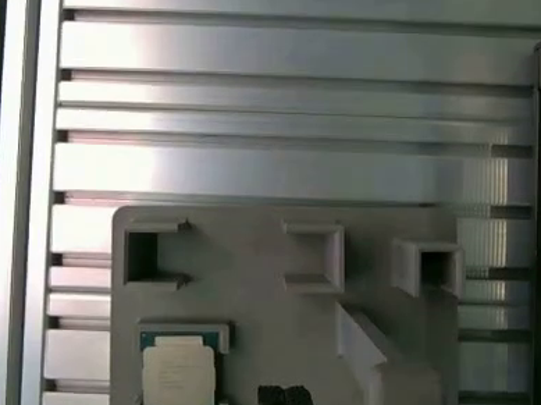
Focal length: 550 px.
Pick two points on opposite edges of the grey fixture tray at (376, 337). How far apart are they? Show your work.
Physical size ~ 21.7 cm
Opposite edges: (112, 334), (457, 336)
Size in the image = sqrt((457 - 112)**2 + (336 - 334)**2) = 345 px
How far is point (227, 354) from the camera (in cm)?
34.2
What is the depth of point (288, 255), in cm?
34.6
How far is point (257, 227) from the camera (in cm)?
34.6
